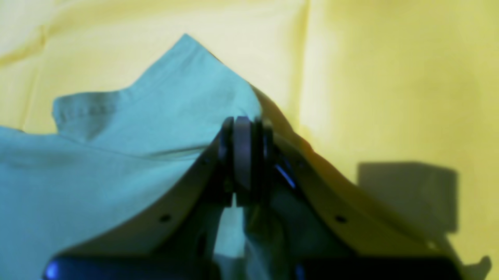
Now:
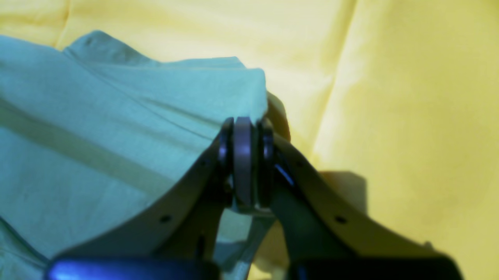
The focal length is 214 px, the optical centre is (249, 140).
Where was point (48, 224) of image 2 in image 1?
[44, 235]
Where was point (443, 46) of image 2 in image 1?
out of view
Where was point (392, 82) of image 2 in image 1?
out of view
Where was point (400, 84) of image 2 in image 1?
out of view
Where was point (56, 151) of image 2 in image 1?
[44, 161]
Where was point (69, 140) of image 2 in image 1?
[53, 148]
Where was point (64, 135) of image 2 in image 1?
[48, 144]
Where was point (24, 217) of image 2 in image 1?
[25, 233]
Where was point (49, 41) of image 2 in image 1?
[34, 69]
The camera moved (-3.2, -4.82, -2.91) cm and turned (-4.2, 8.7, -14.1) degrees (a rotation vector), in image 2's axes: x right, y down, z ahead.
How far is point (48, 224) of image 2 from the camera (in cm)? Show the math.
Match in image 1: (44, 235)
Lens distortion: small
Corrected for the turn = (44, 235) rotated by (4.2, -8.7, 14.1) degrees = (-43, 168)
Disparity in x = -43 - 48 = -91 px
Pixels from centre = -43 - 249 = -292 px
Depth = (focal length × move right - pixels from centre × move ahead) / disparity = (214 × (-3.2) - (-292) × (-2.91)) / (-91) = (-684.8 - 849.72) / (-91) = -1534.52 / (-91) = 16.9 cm
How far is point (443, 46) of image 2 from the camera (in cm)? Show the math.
Match in image 1: out of view, so can't triangulate
Estimated depth ≈ 18.4 cm
